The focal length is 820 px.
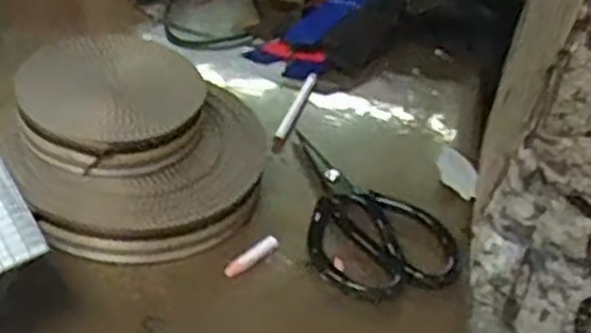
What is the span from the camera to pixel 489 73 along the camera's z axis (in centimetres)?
84.2

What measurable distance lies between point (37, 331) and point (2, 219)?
0.09 meters

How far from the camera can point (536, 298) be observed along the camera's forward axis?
569 mm

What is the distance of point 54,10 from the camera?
35.88 inches

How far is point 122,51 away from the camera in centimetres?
62.7

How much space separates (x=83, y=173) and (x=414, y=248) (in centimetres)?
23.7

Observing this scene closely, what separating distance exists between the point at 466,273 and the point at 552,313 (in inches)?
3.55

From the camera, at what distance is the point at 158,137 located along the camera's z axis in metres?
0.57

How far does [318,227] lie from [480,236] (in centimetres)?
12.4

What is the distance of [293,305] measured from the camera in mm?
543

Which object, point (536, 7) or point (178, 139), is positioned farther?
point (536, 7)

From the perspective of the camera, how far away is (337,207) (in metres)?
0.61

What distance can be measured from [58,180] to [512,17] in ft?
1.61

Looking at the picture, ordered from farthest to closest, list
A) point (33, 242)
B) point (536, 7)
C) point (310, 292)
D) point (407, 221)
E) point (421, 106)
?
point (421, 106) > point (536, 7) > point (407, 221) > point (310, 292) > point (33, 242)

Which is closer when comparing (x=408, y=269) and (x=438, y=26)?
(x=408, y=269)

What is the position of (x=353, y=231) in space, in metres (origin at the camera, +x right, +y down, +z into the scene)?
(0.041, 0.047, 0.598)

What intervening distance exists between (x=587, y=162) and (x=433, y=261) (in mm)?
141

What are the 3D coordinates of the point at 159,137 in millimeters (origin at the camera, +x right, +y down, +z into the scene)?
(-95, -20, 567)

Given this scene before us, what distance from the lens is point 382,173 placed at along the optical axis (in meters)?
0.65

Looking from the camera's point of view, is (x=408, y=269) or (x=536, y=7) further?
(x=536, y=7)

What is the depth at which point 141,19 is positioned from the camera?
2.821 ft

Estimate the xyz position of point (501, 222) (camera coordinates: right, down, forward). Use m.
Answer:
(0.142, 0.040, 0.589)

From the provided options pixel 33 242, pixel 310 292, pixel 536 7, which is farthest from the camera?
pixel 536 7
